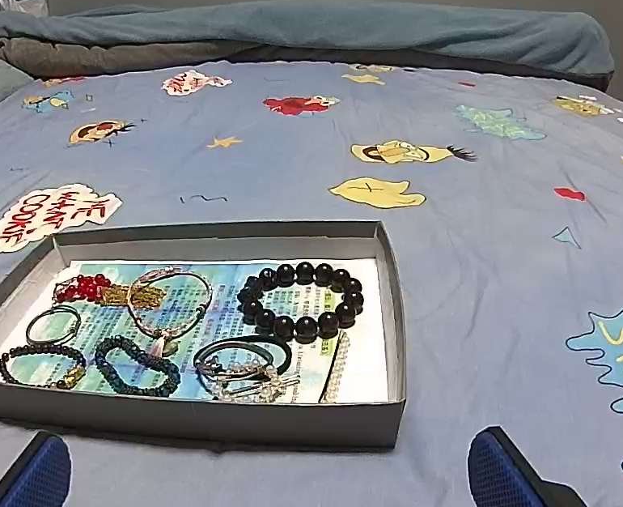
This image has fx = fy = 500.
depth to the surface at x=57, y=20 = 119.8 centimetres
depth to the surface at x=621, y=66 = 211.4 centimetres
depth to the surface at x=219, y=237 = 40.8 centimetres
